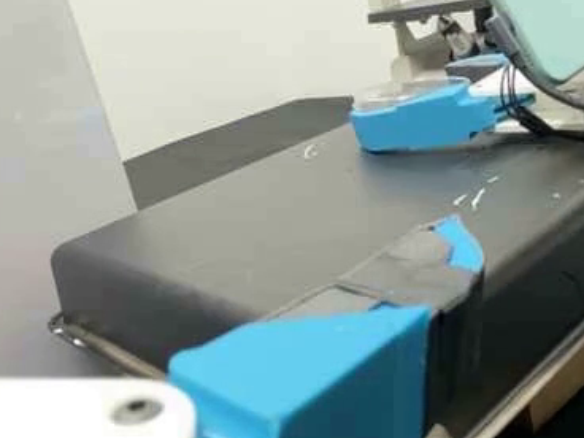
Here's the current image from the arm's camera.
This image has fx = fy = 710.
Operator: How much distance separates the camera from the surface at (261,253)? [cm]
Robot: Approximately 33.1 centimetres
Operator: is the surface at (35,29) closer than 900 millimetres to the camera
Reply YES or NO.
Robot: YES
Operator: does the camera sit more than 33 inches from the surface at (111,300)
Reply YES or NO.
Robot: NO
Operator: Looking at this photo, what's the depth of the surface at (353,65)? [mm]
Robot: Approximately 1186 millimetres
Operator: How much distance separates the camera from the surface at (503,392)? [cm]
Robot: Approximately 24.9 centimetres
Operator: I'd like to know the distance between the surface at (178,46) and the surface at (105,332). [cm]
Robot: Approximately 92.3 centimetres
